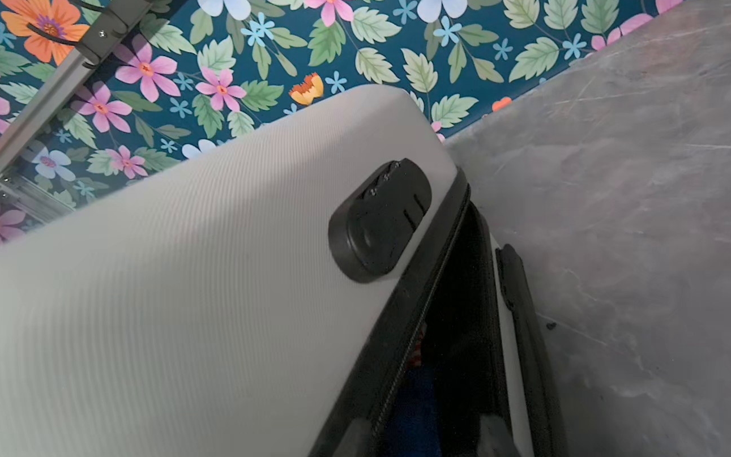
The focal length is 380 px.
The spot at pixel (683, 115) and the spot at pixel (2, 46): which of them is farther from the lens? the spot at pixel (2, 46)
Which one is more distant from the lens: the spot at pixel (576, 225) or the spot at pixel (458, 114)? the spot at pixel (458, 114)
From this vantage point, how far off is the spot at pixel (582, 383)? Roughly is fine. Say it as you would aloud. two hundred sixty-three millimetres
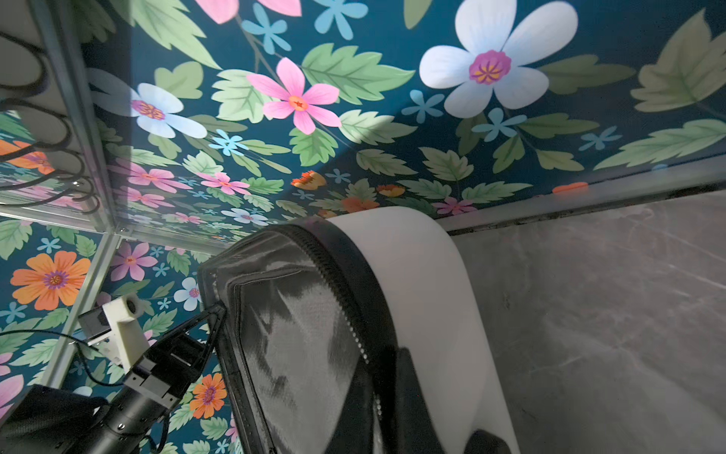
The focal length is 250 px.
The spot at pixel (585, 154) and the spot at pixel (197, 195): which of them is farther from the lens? the spot at pixel (197, 195)
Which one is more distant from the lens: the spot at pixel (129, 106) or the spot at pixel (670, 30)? the spot at pixel (129, 106)
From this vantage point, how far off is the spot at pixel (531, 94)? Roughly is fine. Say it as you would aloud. one hundred eighty-three millimetres
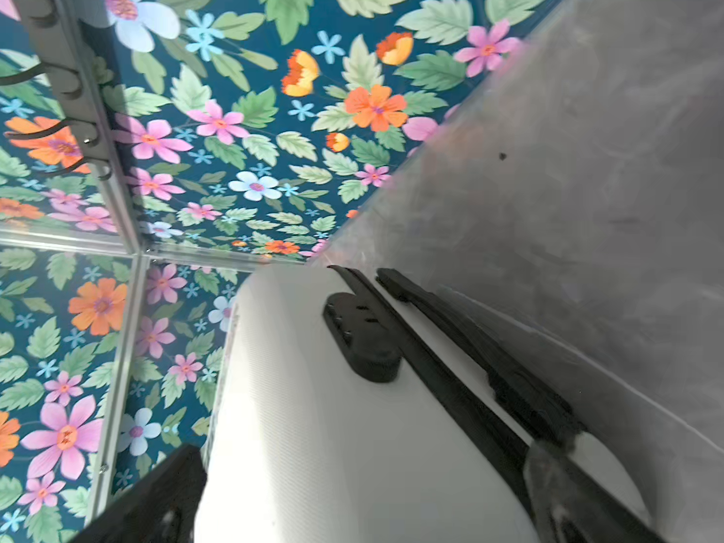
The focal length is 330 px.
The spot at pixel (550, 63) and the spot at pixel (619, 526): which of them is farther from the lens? the spot at pixel (550, 63)
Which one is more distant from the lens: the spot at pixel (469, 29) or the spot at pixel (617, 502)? the spot at pixel (469, 29)
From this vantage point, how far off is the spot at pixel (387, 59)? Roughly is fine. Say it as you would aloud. three hundred fifty-eight millimetres
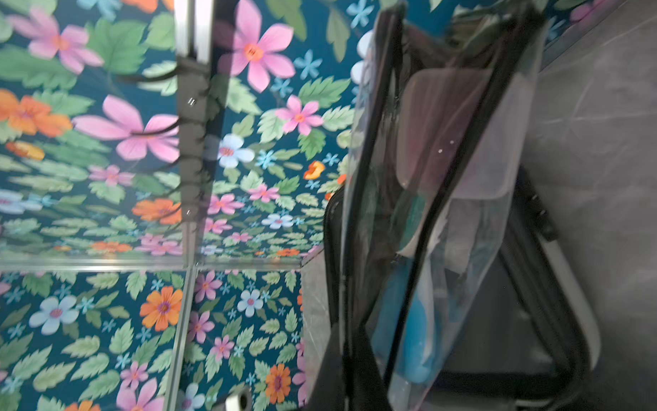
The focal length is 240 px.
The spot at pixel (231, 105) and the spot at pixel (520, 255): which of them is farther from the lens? the spot at pixel (231, 105)
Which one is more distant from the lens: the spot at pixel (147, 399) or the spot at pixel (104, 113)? the spot at pixel (147, 399)
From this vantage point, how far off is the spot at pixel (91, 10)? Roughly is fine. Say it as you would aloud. two hundred forty-seven millimetres
